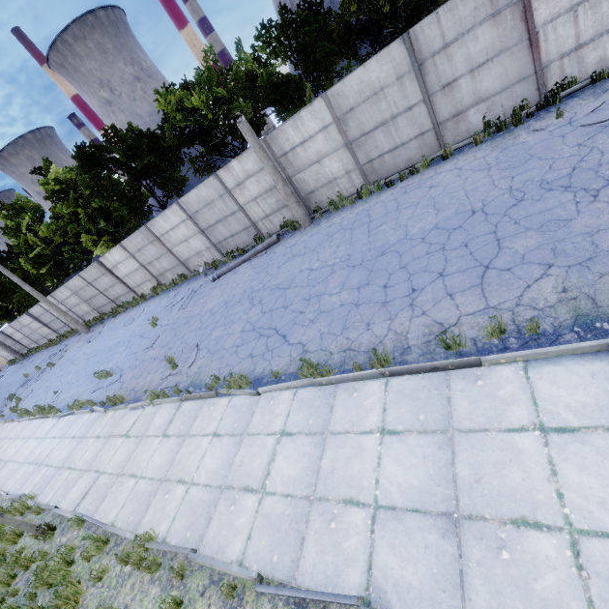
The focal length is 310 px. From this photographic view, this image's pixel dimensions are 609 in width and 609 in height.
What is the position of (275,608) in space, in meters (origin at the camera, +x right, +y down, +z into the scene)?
(-0.35, 3.77, 3.81)

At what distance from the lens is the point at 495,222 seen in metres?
6.74

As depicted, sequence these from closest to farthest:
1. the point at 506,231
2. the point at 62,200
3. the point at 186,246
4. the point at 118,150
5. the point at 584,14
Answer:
the point at 506,231 → the point at 584,14 → the point at 186,246 → the point at 118,150 → the point at 62,200

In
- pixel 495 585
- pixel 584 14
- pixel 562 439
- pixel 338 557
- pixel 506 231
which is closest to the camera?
pixel 495 585

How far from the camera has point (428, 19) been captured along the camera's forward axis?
9.06 meters

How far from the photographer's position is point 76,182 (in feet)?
72.0

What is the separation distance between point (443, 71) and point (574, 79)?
3.59 metres

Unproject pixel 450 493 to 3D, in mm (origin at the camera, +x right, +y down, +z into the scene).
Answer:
(1742, 2248, 3666)

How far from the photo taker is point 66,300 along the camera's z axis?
25549 mm

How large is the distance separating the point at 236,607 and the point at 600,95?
13339 millimetres

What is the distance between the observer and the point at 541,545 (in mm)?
2960

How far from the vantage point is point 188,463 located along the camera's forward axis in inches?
262

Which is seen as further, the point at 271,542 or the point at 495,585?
the point at 271,542

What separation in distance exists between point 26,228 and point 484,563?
34.4 metres

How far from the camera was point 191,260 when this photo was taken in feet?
60.2

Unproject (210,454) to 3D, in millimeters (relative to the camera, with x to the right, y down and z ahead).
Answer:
(-1983, 3162, 6488)

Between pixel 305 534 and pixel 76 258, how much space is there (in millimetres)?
31986

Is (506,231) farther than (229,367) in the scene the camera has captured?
No

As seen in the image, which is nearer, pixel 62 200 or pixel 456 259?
pixel 456 259

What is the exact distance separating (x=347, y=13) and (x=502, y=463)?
14.6m

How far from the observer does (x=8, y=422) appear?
18.2m

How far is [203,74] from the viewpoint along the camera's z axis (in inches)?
643

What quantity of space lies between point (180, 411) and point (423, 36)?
13000 millimetres
